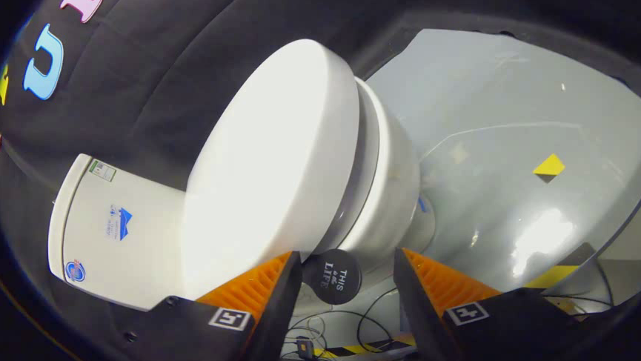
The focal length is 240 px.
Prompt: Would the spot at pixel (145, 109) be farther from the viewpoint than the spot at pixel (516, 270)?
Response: Yes.

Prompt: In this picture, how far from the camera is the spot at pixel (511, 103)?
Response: Around 36.1 cm.

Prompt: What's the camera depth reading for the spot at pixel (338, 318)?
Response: Around 41.6 cm.

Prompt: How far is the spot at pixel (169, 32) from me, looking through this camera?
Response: Around 47.7 cm.

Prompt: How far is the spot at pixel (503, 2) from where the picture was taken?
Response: Around 34.9 cm.

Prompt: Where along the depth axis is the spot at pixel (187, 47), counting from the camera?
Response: Around 54.2 cm.

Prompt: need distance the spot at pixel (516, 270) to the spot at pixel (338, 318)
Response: Around 34.1 cm.

